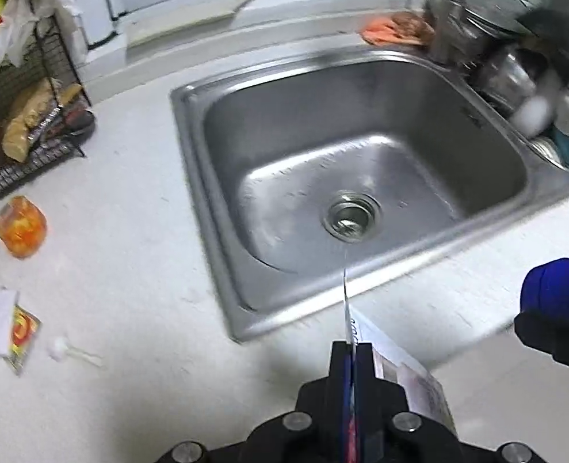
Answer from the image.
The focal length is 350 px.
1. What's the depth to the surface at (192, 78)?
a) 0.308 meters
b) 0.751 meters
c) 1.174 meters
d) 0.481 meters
d)
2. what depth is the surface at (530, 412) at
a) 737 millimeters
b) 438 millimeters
a)
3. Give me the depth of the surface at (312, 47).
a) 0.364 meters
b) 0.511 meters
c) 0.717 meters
b)
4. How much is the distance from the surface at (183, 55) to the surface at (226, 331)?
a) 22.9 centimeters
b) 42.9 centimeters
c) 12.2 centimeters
b)
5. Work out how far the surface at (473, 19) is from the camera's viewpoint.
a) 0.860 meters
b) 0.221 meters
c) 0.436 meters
c)
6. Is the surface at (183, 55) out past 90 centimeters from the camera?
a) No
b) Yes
a)
